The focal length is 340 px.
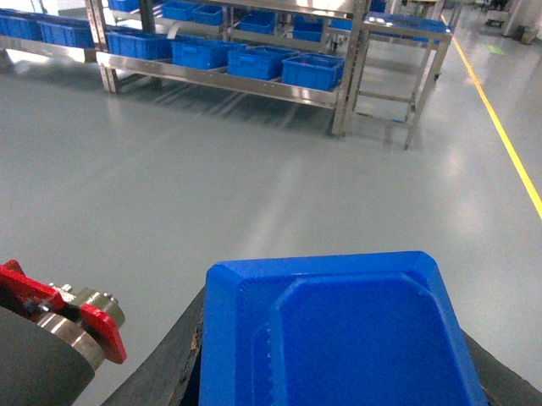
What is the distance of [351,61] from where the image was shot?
2.210 meters

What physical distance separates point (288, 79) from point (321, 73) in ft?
0.760

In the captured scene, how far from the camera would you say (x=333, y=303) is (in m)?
0.063

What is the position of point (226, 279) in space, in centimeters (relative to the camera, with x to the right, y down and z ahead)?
(-1.0, 1.3, 6.7)

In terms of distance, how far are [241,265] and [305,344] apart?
0.068 feet

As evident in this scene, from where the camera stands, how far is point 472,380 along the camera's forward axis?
0.060m

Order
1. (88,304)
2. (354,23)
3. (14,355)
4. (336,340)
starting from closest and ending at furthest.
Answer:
(336,340)
(14,355)
(88,304)
(354,23)

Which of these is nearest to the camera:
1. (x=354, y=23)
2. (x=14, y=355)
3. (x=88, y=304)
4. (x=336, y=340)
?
(x=336, y=340)

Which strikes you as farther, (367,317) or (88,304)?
(88,304)

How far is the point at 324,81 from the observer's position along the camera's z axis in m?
2.239

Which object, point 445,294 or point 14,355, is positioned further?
point 14,355

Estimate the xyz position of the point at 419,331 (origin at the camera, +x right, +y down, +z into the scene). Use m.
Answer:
(0.026, 0.022, 0.062)

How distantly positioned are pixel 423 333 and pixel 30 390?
0.370 m

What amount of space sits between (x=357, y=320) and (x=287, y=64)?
2.411m

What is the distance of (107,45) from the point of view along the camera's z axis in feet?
8.510

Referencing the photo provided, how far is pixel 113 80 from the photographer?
9.135ft

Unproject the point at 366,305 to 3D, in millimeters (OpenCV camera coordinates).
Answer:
(16, 18, 64)

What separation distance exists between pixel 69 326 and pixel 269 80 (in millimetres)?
2264

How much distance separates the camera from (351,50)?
2.157 m

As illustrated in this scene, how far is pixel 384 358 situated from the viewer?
2.45 inches

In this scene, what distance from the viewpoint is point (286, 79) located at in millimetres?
2308

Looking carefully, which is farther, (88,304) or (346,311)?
(88,304)

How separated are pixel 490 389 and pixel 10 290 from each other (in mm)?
481
